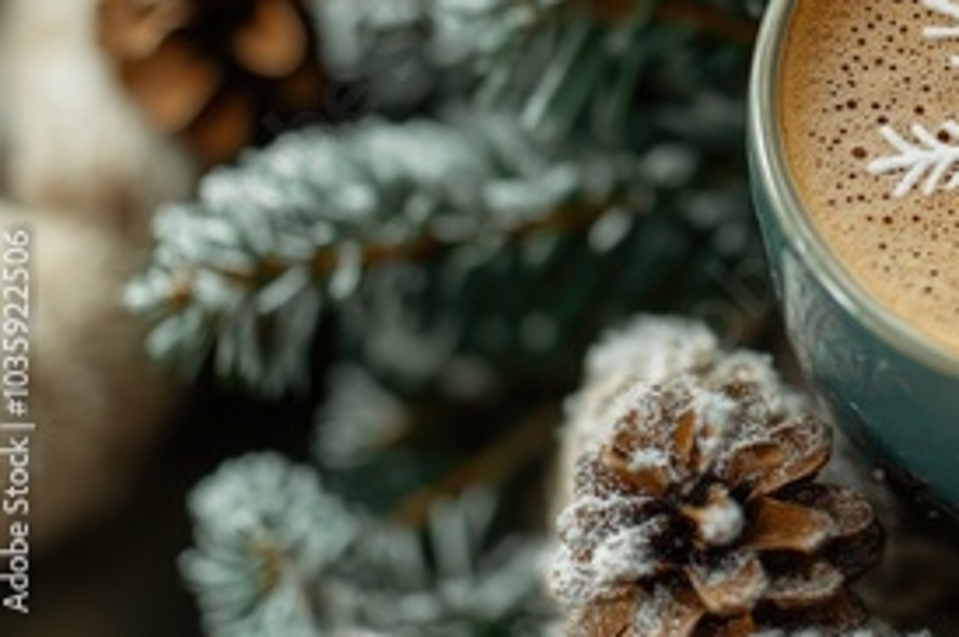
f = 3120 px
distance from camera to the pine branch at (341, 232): 45.9 cm
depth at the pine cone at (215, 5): 50.6 cm
